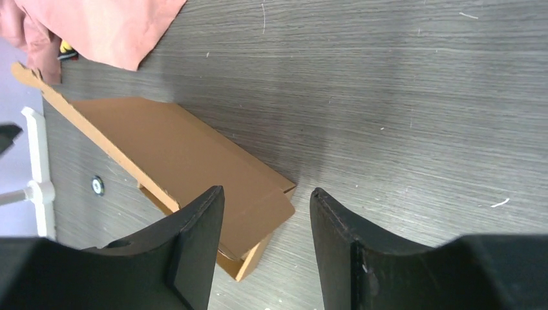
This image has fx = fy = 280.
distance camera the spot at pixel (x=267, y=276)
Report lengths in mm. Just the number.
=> 339
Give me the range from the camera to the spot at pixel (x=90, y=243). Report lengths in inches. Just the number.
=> 22.6
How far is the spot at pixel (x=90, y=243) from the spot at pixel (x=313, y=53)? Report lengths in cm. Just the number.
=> 58.9
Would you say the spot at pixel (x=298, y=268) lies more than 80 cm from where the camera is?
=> no
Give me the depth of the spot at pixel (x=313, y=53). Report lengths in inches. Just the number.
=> 10.3
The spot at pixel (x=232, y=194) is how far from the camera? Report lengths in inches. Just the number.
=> 9.1
